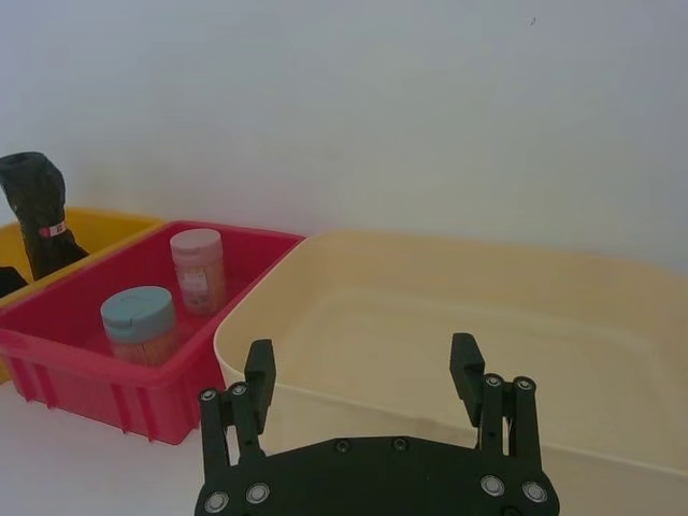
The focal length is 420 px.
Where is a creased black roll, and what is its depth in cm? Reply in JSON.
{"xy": [34, 205], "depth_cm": 41.1}
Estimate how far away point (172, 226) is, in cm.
50.1
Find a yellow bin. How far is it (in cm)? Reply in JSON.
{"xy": [109, 226], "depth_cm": 53.7}
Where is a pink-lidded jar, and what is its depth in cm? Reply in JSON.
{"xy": [196, 270], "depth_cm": 42.1}
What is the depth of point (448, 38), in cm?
37.1
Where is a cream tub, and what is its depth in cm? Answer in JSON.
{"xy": [602, 324], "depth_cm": 42.1}
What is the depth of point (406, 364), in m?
0.386
